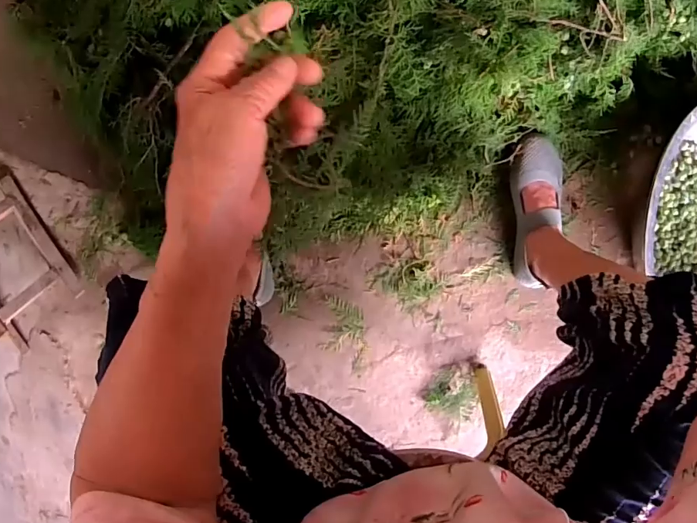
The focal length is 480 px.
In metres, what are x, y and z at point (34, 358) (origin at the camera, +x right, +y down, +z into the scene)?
(-0.619, 0.215, 0.778)

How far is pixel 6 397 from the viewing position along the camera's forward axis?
0.792 m

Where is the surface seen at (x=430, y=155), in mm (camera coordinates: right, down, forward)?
(111, -142, 625)

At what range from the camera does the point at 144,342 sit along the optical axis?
241 millimetres

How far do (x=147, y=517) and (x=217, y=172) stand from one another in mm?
205

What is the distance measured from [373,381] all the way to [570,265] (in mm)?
362

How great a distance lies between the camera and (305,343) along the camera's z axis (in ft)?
2.475

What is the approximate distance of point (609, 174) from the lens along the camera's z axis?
699 millimetres

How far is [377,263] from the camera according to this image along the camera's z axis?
0.730 m

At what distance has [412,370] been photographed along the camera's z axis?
758 mm

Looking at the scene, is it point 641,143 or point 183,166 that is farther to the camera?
point 641,143

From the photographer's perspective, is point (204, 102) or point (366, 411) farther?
point (366, 411)

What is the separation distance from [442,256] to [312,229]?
8.05 inches

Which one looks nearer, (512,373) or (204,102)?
(204,102)

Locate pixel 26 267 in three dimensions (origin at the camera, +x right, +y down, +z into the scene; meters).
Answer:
(-0.614, 0.036, 0.755)

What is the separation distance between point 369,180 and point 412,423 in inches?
17.50

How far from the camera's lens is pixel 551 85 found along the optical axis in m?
0.603

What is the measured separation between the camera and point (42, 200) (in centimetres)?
72.3

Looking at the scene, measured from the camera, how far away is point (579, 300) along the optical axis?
521mm

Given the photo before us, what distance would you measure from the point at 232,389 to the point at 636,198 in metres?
0.732

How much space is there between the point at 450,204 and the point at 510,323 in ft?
0.728
